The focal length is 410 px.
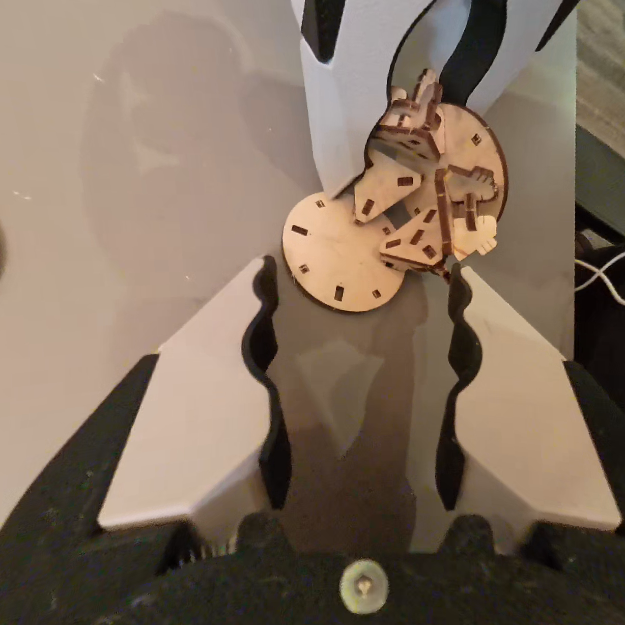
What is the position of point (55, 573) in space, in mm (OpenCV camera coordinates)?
(-33, 35, 61)

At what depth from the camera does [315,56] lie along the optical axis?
4.17 inches

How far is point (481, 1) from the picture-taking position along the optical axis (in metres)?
0.114

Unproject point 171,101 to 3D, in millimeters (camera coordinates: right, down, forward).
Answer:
(-51, -83, 168)

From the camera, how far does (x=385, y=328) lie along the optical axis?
16.6cm

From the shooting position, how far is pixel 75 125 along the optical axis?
0.154 m

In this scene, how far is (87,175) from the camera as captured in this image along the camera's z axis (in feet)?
0.492

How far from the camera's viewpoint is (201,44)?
18.0 cm

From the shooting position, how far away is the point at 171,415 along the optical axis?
83 mm

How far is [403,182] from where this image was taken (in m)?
0.150

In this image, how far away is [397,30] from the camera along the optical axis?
0.100m
